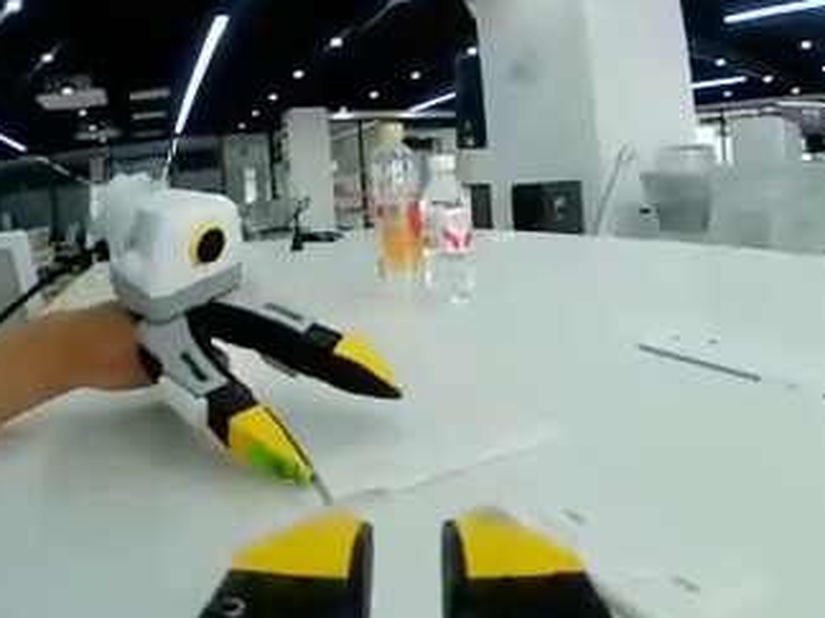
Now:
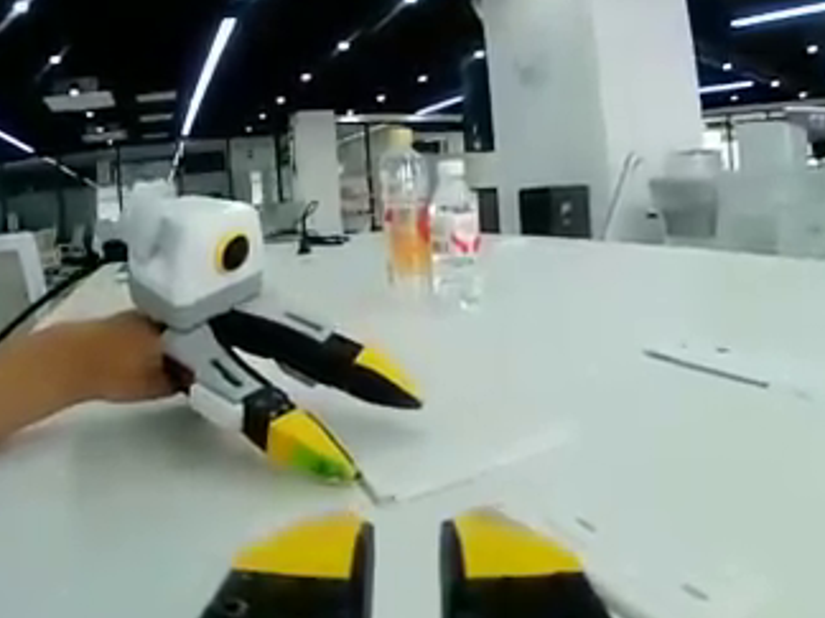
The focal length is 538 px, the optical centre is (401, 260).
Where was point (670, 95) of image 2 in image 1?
[663, 91]
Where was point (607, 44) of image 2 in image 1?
[599, 40]
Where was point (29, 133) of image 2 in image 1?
[22, 132]
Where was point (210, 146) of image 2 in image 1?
[203, 143]
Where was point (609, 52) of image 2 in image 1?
[602, 48]
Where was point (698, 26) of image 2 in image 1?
[691, 22]
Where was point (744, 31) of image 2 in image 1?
[738, 27]
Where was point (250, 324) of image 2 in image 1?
[231, 315]
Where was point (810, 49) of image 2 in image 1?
[804, 45]
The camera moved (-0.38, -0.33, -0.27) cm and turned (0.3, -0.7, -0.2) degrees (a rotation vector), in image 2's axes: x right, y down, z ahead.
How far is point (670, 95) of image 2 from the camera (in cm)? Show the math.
Same point in image 1: (663, 91)
Lens distortion: too large to triangulate
Depth by eye ≈ 306.0 cm
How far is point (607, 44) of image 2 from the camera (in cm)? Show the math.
Same point in image 1: (599, 40)
Lens distortion: too large to triangulate
Depth by eye ≈ 277.7 cm
